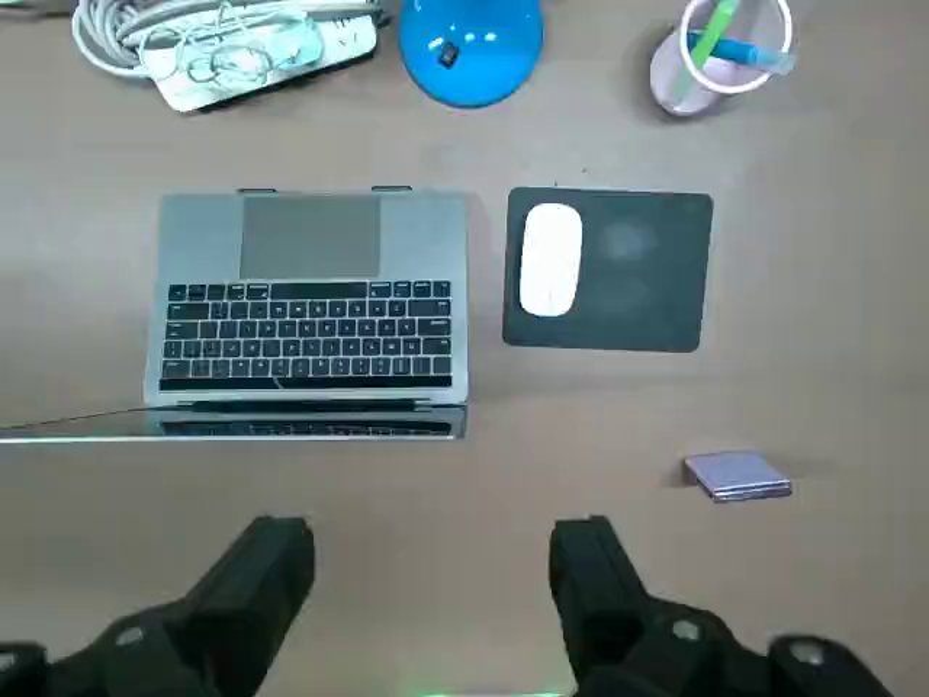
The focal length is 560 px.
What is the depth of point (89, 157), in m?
0.571
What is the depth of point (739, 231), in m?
0.571
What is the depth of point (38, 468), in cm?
63.1
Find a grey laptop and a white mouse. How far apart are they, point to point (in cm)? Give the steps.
Grey laptop: at (311, 311), depth ≈ 53.4 cm
White mouse: at (549, 267), depth ≈ 55.9 cm
Offset in the image plane ≈ 23.4 cm
Depth offset = 55.9 - 53.4 = 2.5 cm
Total distance = √(offset in the image plane² + depth offset²) = √(23.4² + 2.5²) = 23.5 cm
